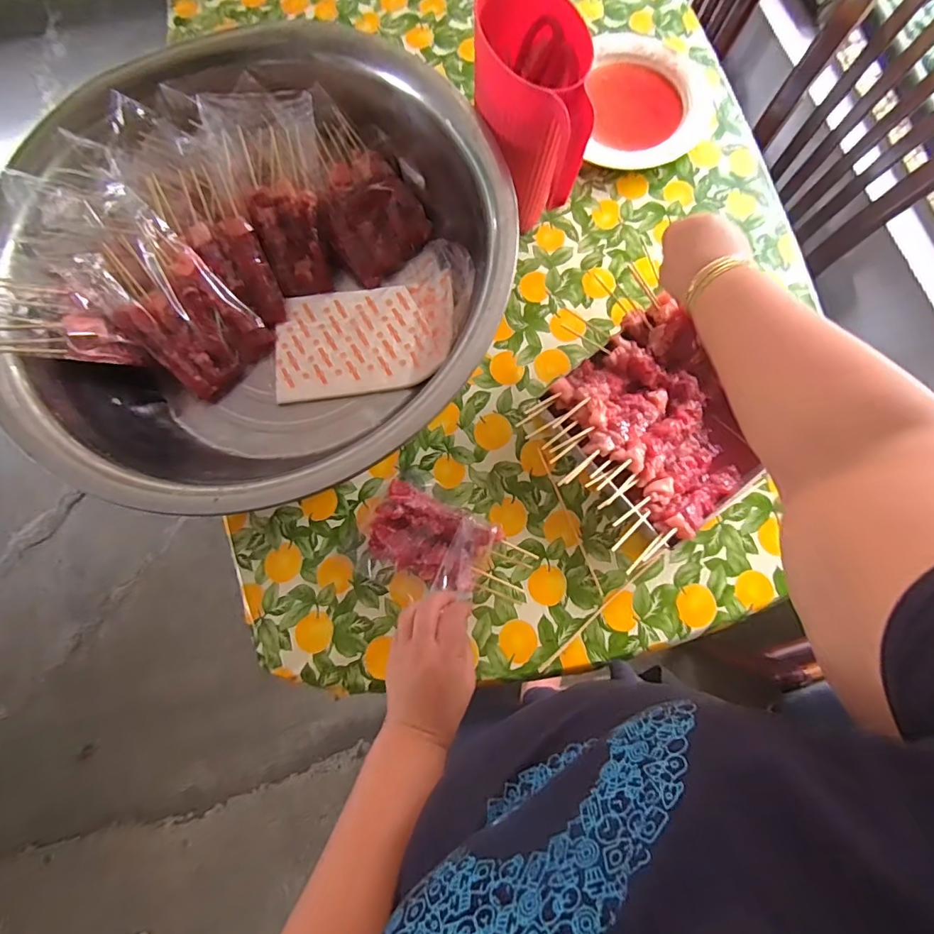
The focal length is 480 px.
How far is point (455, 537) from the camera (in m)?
0.551
